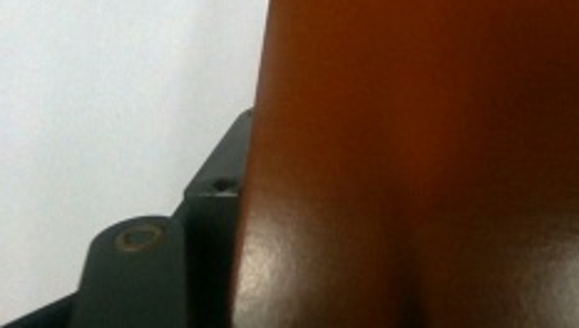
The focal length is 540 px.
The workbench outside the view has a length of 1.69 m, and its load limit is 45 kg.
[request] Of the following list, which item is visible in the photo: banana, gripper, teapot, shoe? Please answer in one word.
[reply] Gripper
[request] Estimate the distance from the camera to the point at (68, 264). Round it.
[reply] 22 centimeters.
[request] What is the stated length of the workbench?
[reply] The stated length of the workbench is 1.69 m.
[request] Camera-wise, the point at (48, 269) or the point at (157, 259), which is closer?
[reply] The point at (157, 259).
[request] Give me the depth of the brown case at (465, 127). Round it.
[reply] 7 centimeters.
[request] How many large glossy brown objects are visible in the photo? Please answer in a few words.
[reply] One brown object
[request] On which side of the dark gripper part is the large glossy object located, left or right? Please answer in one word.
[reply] Right
